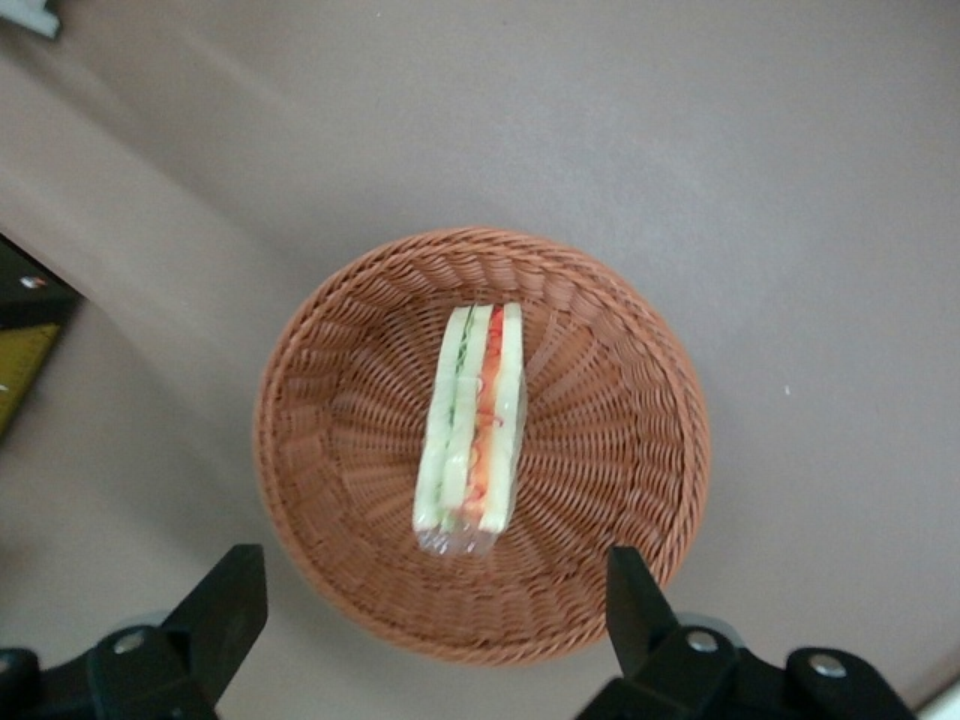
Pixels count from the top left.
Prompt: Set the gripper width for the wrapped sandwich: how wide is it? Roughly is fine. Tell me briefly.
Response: About 5 cm.

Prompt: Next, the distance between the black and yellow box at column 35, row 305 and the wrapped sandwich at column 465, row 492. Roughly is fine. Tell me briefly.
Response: Close to 33 cm.

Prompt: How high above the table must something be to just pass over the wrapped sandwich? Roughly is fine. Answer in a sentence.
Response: Its top is 13 cm up.

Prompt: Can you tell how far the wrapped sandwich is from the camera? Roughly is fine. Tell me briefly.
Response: Close to 30 cm.

